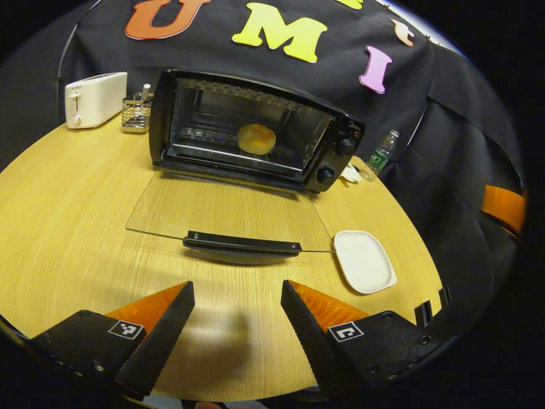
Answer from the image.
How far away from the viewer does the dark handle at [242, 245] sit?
0.196 meters
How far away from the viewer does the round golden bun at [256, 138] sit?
0.290 meters
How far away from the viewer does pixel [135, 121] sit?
0.318 meters
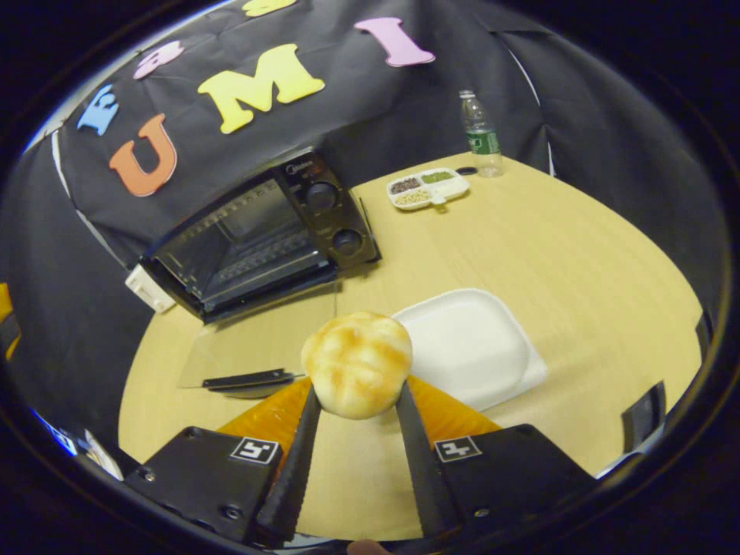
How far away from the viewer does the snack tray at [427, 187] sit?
0.461 meters
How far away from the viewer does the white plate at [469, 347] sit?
0.225 meters
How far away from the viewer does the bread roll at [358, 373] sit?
0.114 meters
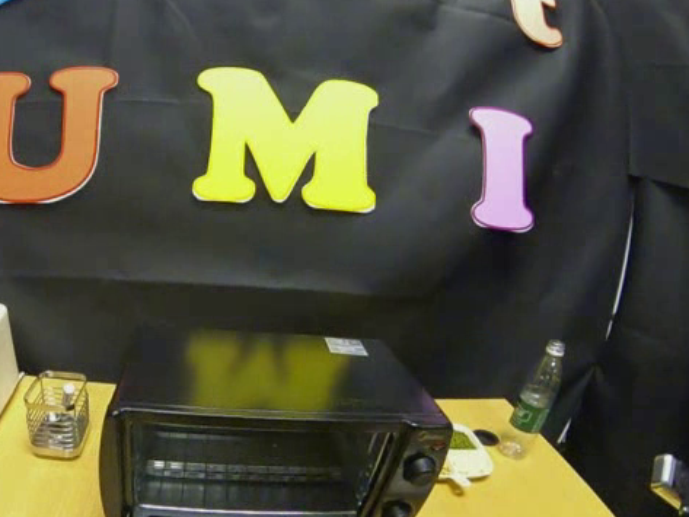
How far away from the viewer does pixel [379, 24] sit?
0.814 meters
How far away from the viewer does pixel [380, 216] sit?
0.859 meters
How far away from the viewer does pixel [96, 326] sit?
0.715 meters
